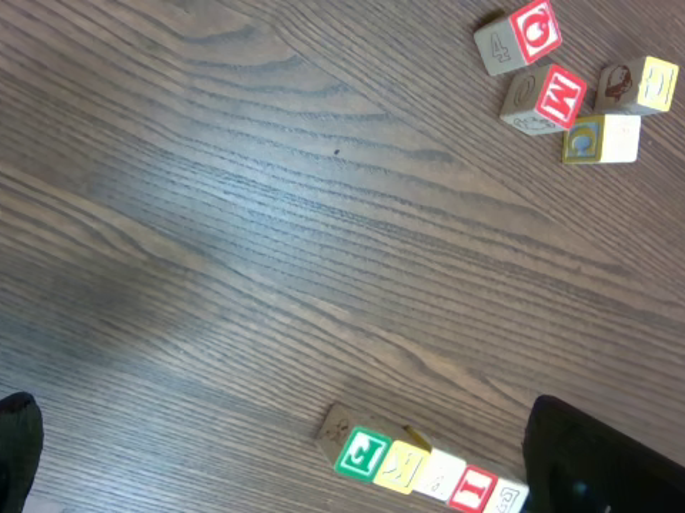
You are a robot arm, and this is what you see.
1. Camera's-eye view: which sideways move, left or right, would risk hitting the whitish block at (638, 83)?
right
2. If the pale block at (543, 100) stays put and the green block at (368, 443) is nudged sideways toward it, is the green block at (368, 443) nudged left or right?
right
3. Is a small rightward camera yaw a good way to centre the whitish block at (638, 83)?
yes
